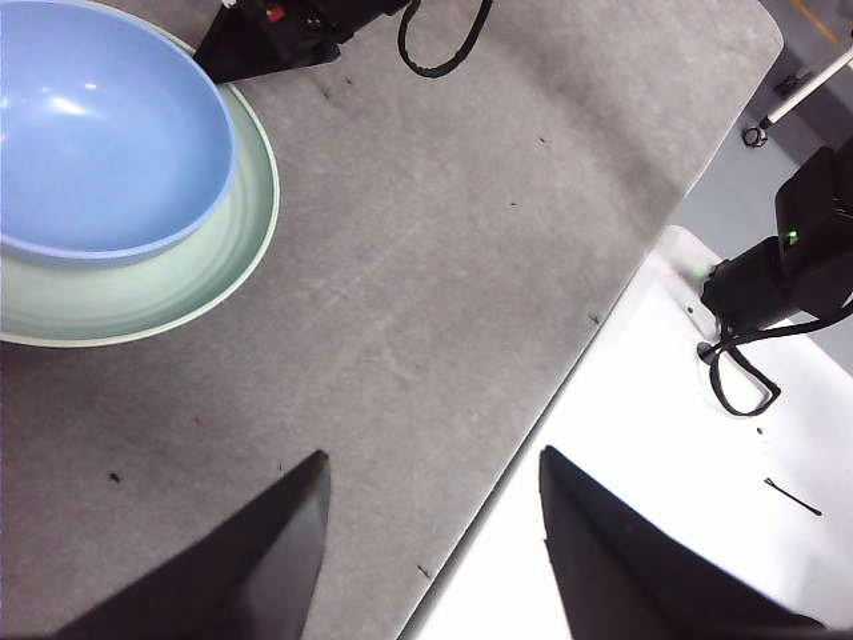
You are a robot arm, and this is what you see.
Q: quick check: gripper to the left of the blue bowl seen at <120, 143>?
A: No
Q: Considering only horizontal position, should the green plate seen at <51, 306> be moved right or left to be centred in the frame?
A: Right
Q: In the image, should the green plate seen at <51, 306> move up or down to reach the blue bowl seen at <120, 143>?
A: Up
